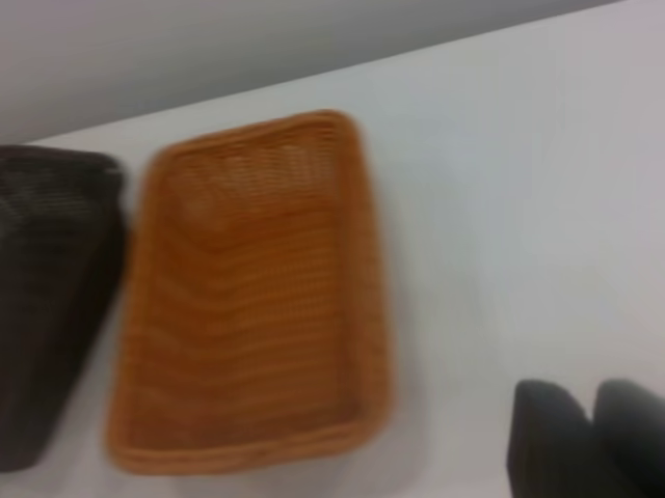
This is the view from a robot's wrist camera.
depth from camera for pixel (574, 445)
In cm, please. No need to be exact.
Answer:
10 centimetres from the camera.
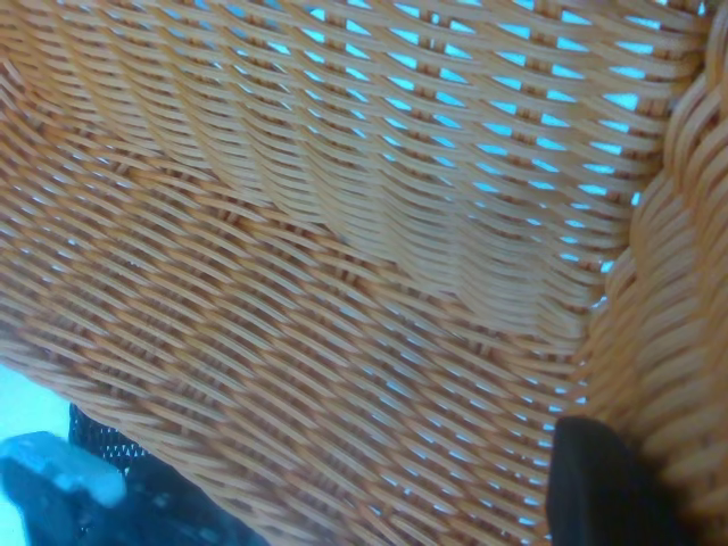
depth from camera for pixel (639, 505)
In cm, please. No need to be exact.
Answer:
9 centimetres from the camera.
